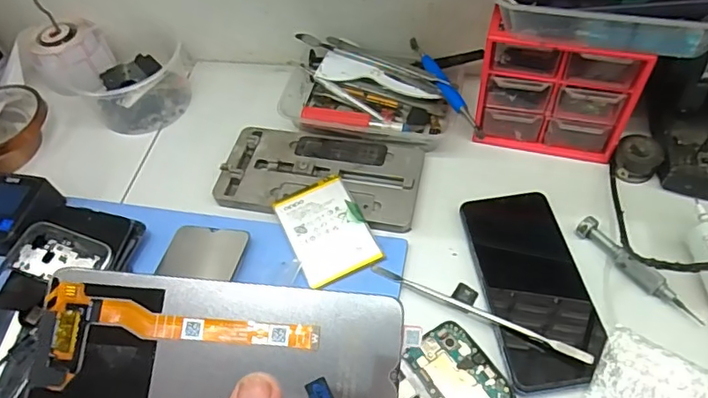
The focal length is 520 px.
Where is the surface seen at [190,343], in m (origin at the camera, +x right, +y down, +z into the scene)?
(-0.071, 0.063, 0.229)

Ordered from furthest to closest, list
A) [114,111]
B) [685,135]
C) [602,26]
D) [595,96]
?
[114,111]
[685,135]
[595,96]
[602,26]

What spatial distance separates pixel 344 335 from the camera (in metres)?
0.237

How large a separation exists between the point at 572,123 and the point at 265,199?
0.277 m

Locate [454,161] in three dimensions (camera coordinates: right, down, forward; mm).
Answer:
(93, -34, 484)

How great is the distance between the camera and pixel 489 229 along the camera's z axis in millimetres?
425

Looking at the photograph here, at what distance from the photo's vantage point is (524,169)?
471mm

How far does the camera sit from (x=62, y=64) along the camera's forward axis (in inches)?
21.31

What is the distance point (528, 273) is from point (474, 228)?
5.5 centimetres

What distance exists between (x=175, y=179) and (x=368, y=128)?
18.9 cm

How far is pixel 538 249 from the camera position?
41.1 centimetres

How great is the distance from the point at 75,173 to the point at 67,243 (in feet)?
0.401

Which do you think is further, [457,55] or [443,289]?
[457,55]

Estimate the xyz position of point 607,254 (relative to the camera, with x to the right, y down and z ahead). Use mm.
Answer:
(201, 44, 411)

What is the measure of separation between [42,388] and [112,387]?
0.027m

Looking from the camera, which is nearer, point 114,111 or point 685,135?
point 685,135

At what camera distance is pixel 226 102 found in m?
0.566

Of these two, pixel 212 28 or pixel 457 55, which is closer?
pixel 457 55

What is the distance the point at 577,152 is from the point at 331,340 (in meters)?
0.336

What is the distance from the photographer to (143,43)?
0.593 m

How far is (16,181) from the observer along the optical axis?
467 mm

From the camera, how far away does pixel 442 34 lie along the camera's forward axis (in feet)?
1.676

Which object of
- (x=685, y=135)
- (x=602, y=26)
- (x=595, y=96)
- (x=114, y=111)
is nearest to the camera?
(x=602, y=26)
